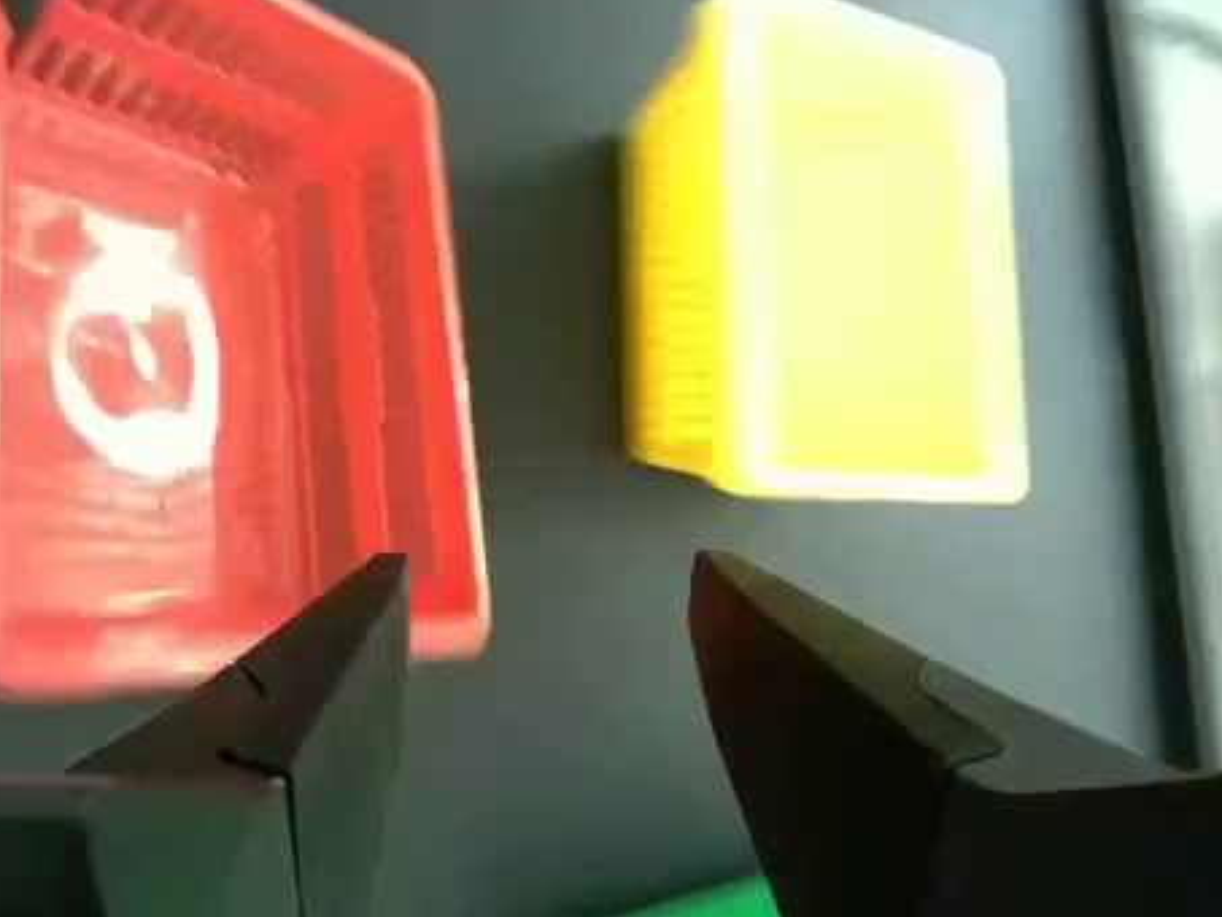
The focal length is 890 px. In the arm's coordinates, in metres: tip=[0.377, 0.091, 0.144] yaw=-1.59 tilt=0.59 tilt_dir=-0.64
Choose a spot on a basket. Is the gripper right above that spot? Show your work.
Basket: at (184, 376)
Going straight down, the gripper lands at: (337, 574)
Error right in the picture ~ -0.042 m
Error up in the picture ~ 0.052 m
Picture right, in the arm's axes = (cos(yaw), sin(yaw)) = (cos(-1.59), sin(-1.59)) = (-0.019, -1.000)
Picture up, in the arm's axes = (-sin(yaw), cos(yaw)) = (1.000, -0.019)
Move = error right * picture right + error up * picture up = -0.042 * (-0.019, -1.000) + 0.052 * (1.000, -0.019) = (0.053, 0.041) m
Target = tip + move = (0.377, 0.091) + (0.053, 0.041) = (0.430, 0.132) m
Length of the move = sqrt(0.053**2 + 0.041**2) = 0.067 m
Lined up (within 0.02 m)? 0.067 >= 0.02, so no
